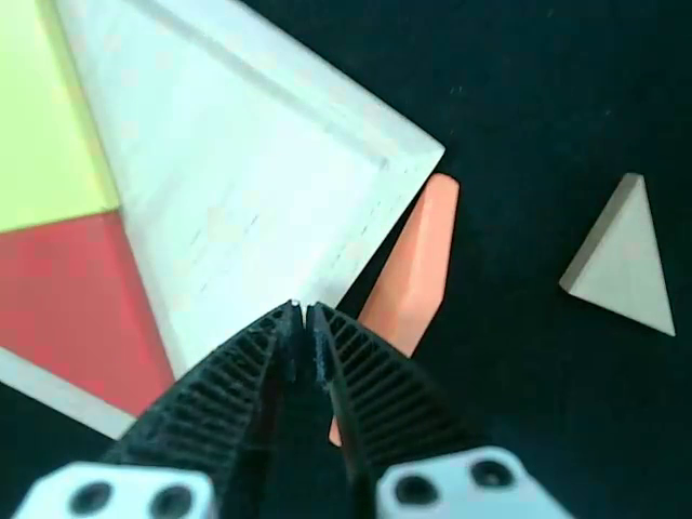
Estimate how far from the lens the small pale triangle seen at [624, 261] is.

The depth is 14 centimetres.

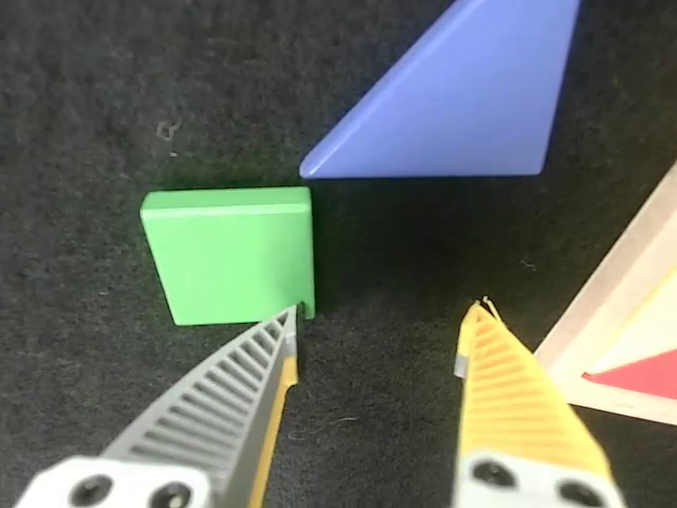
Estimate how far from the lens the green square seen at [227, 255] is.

The depth is 11 centimetres.

